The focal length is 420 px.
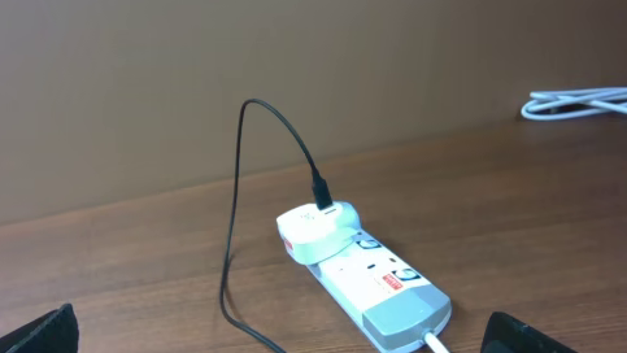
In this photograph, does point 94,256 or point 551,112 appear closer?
point 94,256

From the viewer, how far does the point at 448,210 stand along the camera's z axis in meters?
0.460

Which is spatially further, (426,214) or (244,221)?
(244,221)

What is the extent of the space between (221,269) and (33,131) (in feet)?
1.311

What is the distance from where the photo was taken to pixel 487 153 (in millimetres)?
560

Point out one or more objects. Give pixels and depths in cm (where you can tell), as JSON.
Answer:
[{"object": "cable", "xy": [231, 231]}, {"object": "socket", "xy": [375, 286], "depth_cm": 33.8}]

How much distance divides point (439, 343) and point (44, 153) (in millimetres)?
615

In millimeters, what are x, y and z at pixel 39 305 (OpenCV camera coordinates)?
(-302, 143, 438)

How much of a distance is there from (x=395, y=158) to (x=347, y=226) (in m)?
0.242

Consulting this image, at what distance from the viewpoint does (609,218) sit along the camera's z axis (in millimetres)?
400

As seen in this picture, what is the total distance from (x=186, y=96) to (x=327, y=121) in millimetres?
209

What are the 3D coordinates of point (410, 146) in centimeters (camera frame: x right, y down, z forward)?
(14.0, -4.4, 62.6)

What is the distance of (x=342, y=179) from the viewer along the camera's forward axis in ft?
1.871

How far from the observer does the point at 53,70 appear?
56.6 cm

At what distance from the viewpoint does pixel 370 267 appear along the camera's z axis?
35.8 cm

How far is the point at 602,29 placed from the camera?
0.593 metres

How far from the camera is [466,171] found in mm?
525

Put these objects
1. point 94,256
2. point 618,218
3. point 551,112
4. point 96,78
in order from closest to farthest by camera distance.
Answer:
point 618,218
point 94,256
point 96,78
point 551,112
